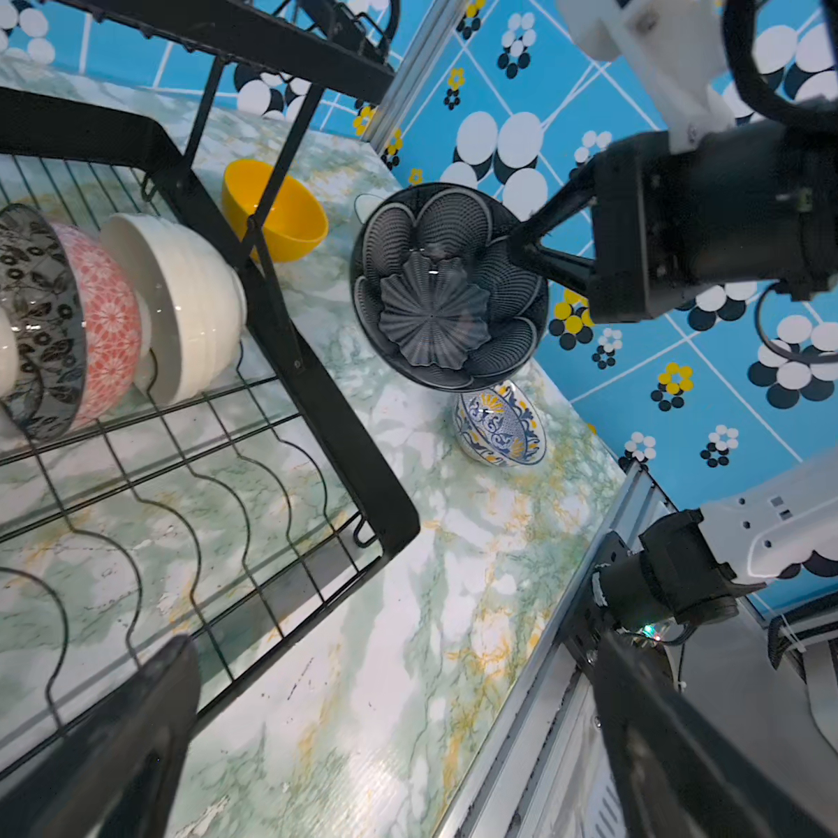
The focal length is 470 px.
<question>If the camera rolled a full turn around its lens axis, which side of the image would the cream bowl at 181,304 be on, left or right?</question>
<answer>Left.</answer>
<question>Could the gripper sweep through the whole left half of the photo and hit the pink bowl at 103,327?</question>
<answer>Yes.</answer>
<question>If you stood behind the camera looking the way it points, which hand would be on the side of the pink bowl at 103,327: right or left?</question>
<answer>Left.</answer>
